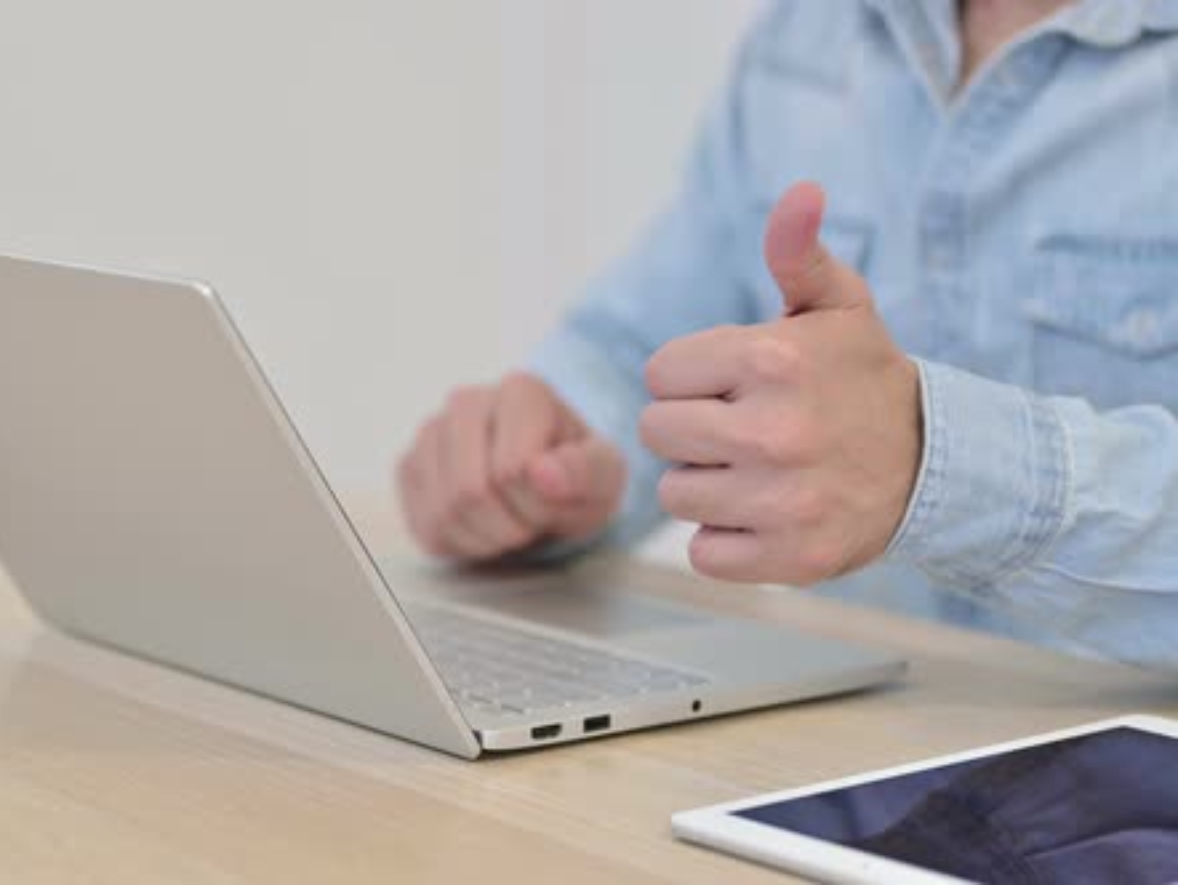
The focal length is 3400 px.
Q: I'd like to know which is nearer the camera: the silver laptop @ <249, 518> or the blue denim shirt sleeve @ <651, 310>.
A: The silver laptop.
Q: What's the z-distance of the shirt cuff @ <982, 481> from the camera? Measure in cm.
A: 121 cm.
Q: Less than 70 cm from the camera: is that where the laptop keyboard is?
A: No.
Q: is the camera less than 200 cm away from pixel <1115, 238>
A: Yes.
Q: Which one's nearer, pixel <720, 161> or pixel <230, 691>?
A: Pixel <230, 691>.
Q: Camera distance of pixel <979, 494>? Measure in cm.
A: 122 cm.
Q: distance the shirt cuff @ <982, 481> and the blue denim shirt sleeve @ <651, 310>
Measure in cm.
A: 53 cm.
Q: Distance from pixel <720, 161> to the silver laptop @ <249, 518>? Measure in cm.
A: 60 cm.
